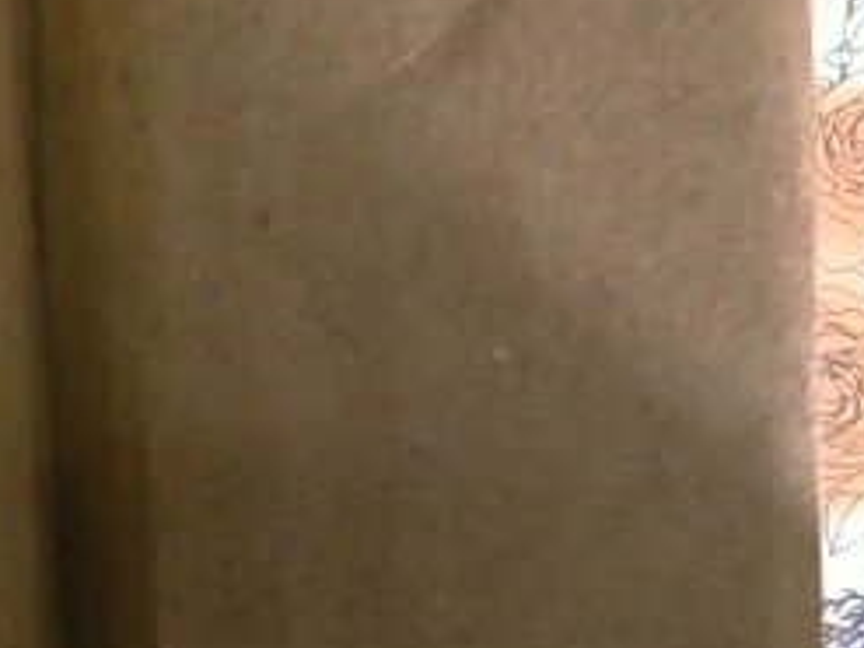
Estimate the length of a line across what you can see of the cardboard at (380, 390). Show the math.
Actual size ≈ 3.6 cm
Edges: (53, 394), (798, 387)
Apparent size = sqrt((798 - 53)^2 + (394 - 387)^2) = 745 px
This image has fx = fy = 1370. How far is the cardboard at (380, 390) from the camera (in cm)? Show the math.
Depth = focal length * actual size / apparent size = 1370 * 3.6 / 745 = 6.6 cm
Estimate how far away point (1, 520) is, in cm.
6.3
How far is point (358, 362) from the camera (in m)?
0.06
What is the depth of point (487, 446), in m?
0.06
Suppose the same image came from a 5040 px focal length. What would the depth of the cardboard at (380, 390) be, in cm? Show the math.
Depth = focal length * actual size / apparent size = 5040 * 3.6 / 745 = 24.4 cm
